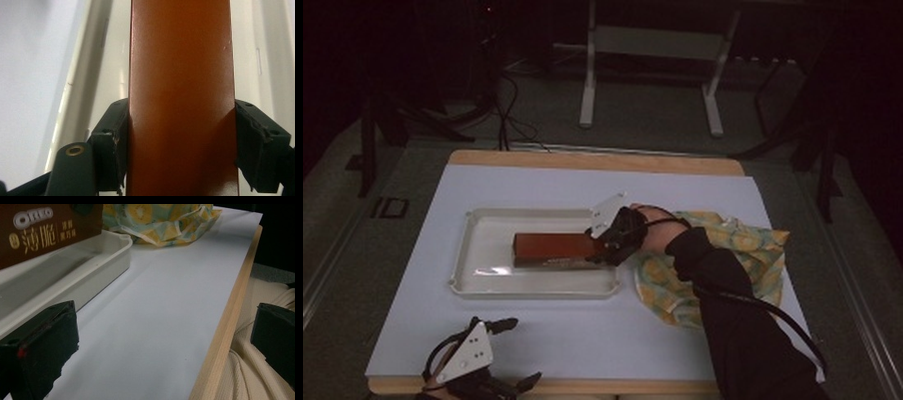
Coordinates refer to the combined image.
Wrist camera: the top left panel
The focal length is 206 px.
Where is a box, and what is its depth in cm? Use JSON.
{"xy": [179, 87], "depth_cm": 8.1}
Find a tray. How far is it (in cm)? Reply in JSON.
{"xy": [269, 63], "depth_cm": 22.7}
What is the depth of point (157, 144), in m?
0.079
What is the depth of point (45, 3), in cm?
20.1
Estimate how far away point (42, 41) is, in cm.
18.9
